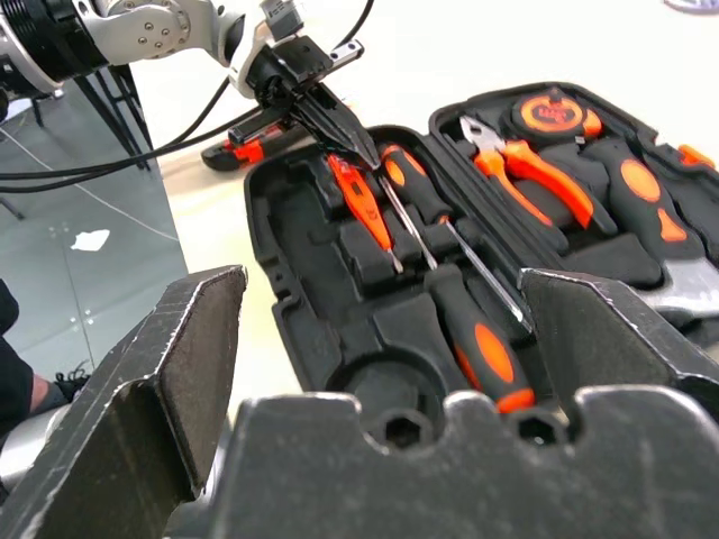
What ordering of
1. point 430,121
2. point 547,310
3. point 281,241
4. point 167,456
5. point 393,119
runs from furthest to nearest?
point 393,119 > point 430,121 > point 281,241 > point 547,310 > point 167,456

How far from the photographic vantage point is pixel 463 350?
8.77 inches

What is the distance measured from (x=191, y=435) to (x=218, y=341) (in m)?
0.019

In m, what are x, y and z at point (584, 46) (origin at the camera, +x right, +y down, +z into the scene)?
(0.239, -0.228, 0.462)

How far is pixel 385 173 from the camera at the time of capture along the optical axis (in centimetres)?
32.4

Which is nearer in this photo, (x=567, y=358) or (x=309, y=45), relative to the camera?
(x=567, y=358)

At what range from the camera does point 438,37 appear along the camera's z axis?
0.514 metres

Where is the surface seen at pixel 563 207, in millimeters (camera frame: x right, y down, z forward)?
(133, -37, 285)

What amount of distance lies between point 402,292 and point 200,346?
8.04 inches

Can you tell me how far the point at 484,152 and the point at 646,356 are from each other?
0.276 meters

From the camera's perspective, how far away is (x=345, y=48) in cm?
33.8

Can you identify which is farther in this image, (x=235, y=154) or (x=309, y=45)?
(x=235, y=154)

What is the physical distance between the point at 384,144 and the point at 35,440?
381 millimetres

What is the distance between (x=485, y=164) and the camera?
0.308 meters

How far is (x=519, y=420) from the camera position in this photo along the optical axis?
51 mm

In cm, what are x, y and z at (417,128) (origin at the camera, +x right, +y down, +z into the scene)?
(5.5, -12.0, 39.3)

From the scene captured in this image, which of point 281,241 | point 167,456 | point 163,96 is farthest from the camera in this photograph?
point 163,96

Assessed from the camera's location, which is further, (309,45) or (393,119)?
(393,119)

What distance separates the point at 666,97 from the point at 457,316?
312 mm

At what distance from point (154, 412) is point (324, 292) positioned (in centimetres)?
21.6

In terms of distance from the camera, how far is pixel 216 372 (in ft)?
0.259

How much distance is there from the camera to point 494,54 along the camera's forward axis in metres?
0.470

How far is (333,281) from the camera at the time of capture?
28.2cm
